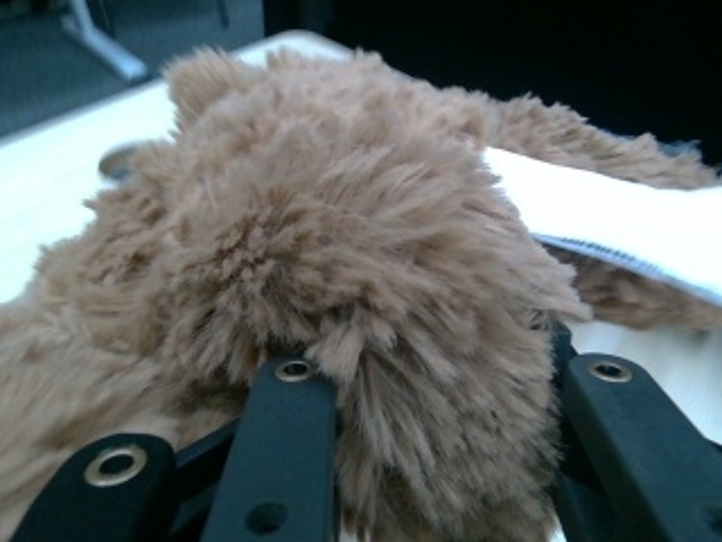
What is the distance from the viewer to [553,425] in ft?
0.24

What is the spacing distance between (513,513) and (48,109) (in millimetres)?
1790

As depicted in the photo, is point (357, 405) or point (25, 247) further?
point (25, 247)

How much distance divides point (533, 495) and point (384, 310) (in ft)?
0.12

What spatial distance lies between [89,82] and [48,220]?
1.58 metres

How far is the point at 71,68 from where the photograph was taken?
1.67 meters

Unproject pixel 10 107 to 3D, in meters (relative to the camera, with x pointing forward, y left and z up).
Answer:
(1.490, 1.041, 0.487)

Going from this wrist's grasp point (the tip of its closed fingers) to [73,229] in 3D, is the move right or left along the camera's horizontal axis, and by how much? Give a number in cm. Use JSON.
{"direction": "left", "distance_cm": 19.2}

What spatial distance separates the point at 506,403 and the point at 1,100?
6.198 ft

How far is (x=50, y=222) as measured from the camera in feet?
1.02

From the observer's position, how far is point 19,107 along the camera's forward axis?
1.50 m

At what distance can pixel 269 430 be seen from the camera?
0.06m

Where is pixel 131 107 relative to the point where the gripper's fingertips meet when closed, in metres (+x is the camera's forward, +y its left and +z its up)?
(0.293, 0.201, 0.141)

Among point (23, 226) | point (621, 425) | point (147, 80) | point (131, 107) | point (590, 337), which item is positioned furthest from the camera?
point (147, 80)

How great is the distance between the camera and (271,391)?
0.235ft

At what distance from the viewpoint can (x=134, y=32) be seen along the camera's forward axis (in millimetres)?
1878

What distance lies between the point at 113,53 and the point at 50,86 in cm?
24.3

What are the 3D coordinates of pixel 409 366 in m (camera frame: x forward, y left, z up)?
(0.074, -0.007, -0.015)

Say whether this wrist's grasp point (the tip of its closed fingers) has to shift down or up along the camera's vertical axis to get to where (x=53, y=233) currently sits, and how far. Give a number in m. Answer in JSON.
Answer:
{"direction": "up", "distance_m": 0.030}

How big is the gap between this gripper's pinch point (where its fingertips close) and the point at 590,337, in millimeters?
205

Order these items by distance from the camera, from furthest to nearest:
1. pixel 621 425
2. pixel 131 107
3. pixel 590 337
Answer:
pixel 131 107 > pixel 590 337 > pixel 621 425

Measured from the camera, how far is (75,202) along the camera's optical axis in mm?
326

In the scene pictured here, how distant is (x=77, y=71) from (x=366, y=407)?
6.463 feet

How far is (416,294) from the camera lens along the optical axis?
77 millimetres

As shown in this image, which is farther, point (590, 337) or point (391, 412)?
point (590, 337)

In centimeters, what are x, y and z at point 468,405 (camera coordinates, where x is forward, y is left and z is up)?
(7.3, -1.6, -2.0)

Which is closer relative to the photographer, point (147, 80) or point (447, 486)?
point (447, 486)
